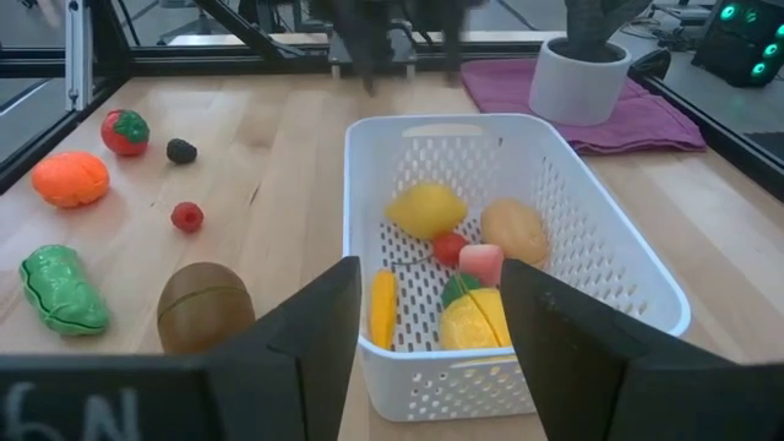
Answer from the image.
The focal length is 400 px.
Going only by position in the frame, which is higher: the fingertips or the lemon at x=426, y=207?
The lemon at x=426, y=207
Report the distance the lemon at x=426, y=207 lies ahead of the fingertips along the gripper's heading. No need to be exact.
19 cm
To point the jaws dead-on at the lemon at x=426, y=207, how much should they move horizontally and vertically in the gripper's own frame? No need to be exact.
Right 2 cm, down 4 cm
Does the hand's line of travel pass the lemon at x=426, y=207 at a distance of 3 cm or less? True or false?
False
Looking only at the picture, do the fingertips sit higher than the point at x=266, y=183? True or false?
False
